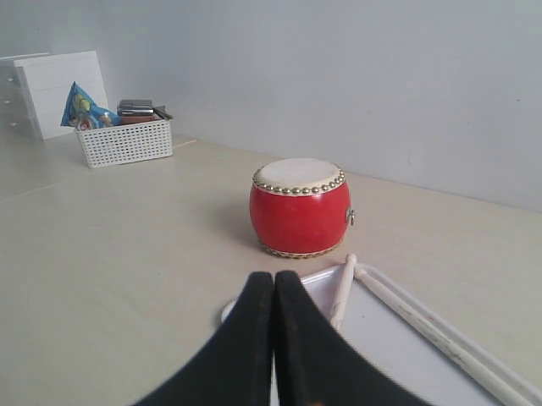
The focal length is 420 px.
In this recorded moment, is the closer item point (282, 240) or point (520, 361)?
point (520, 361)

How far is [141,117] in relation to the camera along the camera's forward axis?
1045 millimetres

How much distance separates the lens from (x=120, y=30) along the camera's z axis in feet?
4.054

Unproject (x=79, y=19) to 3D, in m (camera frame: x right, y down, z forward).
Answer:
(-0.624, -0.547, 1.382)

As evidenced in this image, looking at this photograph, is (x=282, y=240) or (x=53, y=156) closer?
(x=282, y=240)

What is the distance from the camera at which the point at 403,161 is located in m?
0.752

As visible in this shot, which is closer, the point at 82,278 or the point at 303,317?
the point at 303,317

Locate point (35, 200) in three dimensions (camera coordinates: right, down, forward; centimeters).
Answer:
(-45.7, 2.8, 82.4)

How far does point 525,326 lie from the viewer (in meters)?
0.415

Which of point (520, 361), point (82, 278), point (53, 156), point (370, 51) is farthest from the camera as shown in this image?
point (53, 156)

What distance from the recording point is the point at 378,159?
0.786 metres

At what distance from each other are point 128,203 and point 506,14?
0.673m

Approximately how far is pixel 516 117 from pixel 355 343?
0.420 metres

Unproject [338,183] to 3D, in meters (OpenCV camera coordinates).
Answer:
(0.087, -0.003, 0.530)

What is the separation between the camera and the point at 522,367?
369 mm

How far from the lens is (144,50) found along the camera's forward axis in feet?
3.898

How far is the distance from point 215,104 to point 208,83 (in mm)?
54

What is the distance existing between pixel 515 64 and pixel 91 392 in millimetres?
644

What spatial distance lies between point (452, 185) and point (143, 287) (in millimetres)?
515

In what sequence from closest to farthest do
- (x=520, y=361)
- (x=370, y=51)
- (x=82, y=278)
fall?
(x=520, y=361) < (x=82, y=278) < (x=370, y=51)

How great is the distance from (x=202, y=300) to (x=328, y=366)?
0.439 metres

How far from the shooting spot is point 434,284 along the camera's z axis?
0.485m

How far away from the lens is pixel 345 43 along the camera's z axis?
0.749 m
